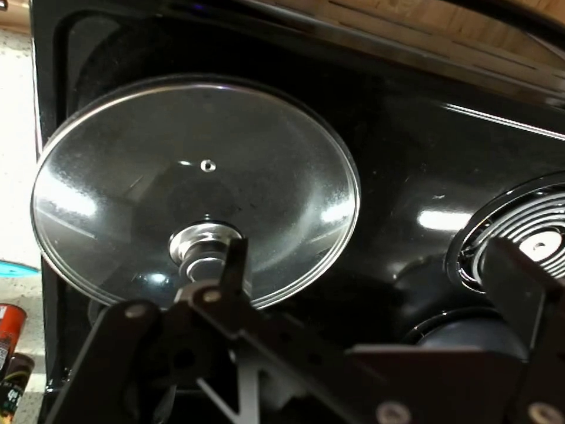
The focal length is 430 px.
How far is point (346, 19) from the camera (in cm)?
41.7
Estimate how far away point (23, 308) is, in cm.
58.7
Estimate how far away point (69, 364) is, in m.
0.60
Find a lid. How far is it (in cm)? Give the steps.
Position in the image: (196, 162)
Endpoints: (33, 192), (358, 190)
Apparent size = sqrt((358 - 33)**2 + (192 - 190)**2) = 325 px
Real size ~ 25.4 cm
Distance = focal length * real size / apparent size = 430 * 25.4 / 325 = 33.6 cm
